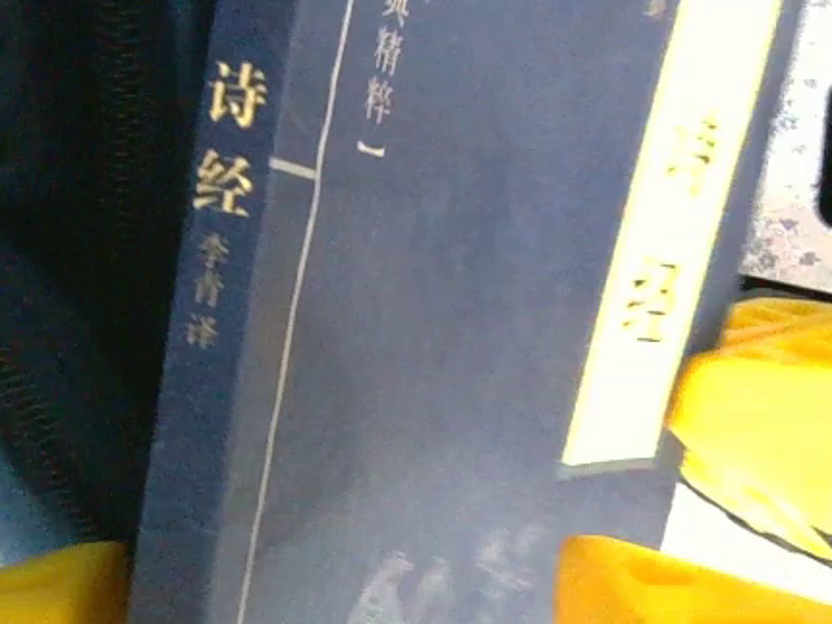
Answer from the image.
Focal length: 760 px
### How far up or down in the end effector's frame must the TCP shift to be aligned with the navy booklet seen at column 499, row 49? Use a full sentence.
The gripper's vertical error to the navy booklet seen at column 499, row 49, expressed in its own frame, is 0.060 m up.

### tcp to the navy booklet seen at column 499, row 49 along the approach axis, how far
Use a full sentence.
Depth-wise, along the approach, the navy booklet seen at column 499, row 49 lies in front of the fingers by 0.023 m.

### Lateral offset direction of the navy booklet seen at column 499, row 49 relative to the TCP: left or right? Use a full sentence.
The navy booklet seen at column 499, row 49 is positioned to the gripper's right.

